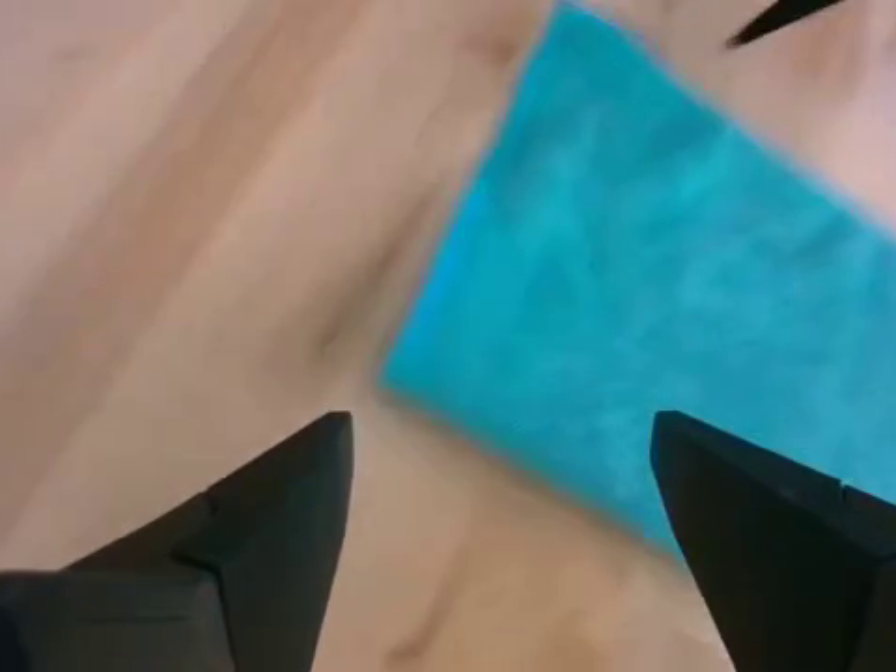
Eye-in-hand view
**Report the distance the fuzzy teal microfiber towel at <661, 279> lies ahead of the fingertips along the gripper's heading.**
Approx. 87 millimetres.

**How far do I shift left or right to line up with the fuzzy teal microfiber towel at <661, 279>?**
Right: 51 millimetres.

